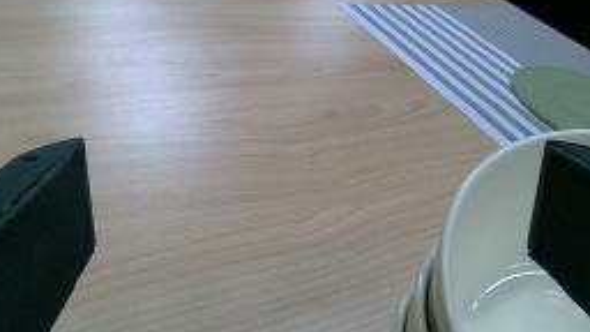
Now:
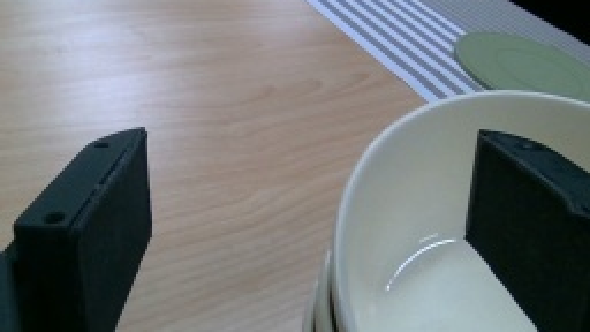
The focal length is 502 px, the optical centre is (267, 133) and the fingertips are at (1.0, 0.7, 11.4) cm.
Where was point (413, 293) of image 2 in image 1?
[495, 322]
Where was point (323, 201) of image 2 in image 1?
[387, 225]
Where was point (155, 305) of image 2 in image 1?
[229, 314]
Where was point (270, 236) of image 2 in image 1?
[337, 255]
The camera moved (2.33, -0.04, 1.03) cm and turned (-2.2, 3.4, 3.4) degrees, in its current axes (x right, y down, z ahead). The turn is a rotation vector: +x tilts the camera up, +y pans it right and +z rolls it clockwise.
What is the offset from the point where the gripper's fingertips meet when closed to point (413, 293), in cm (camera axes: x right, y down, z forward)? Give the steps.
In image 1: (495, 322)
Lens distortion: small
With the camera's turn undone = (495, 322) rotated by (2.2, -3.4, -3.4) degrees = (467, 284)
Parallax in x = 467 - 413 = 54 px
Pixels from centre = 467 - 267 = 200 px
Depth = (focal length × move right - pixels from centre × move ahead) / parallax = (502 × 2.33 - 200 × 1.03) / 54 = (1169.66 - 206) / 54 = 963.66 / 54 = 17.8 cm
Right of the camera = (x - centre x) × depth / focal length = (413 - 267) × 17.8 / 502 = 5.2 cm
Down from the camera = (y - centre y) × depth / focal length = (293 - 133) × 17.8 / 502 = 5.7 cm
From the fingertips = (right, down, depth) - fingertips = (5.2, 5.7, 17.8) - (1.0, 0.7, 11.4) = (4.2, 5.0, 6.4) cm
Would the fingertips close on that exact spot? no
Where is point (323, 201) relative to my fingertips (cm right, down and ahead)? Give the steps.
In image 1: (387, 225)
Lens distortion: small
With the camera's turn undone = (387, 225) rotated by (2.2, -3.4, -3.4) degrees = (360, 198)
Parallax in x = 360 - 323 = 37 px
Pixels from centre = 360 - 267 = 93 px
Depth = (focal length × move right - pixels from centre × move ahead) / parallax = (502 × 2.33 - 93 × 1.03) / 37 = (1169.66 - 95.79) / 37 = 1073.87 / 37 = 29.0 cm
Right of the camera = (x - centre x) × depth / focal length = (323 - 267) × 29.0 / 502 = 3.2 cm
Down from the camera = (y - centre y) × depth / focal length = (201 - 133) × 29.0 / 502 = 3.9 cm
From the fingertips = (right, down, depth) - fingertips = (3.2, 3.9, 29.0) - (1.0, 0.7, 11.4) = (2.2, 3.2, 17.6) cm
Would the fingertips close on that exact spot? no
